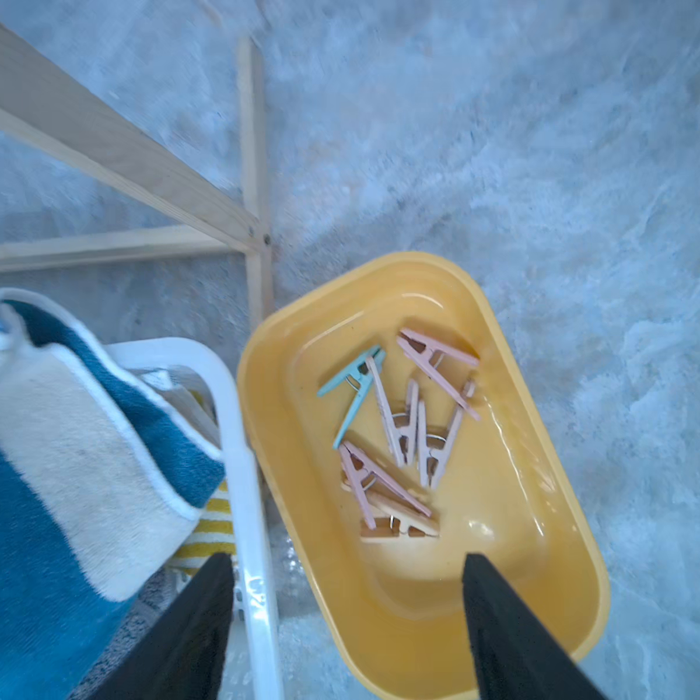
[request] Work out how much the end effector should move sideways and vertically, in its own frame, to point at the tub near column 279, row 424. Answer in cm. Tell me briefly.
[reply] The gripper should go 5.4 cm left and 7.9 cm down.
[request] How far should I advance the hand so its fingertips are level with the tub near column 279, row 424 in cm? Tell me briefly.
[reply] Approximately 16.2 cm.
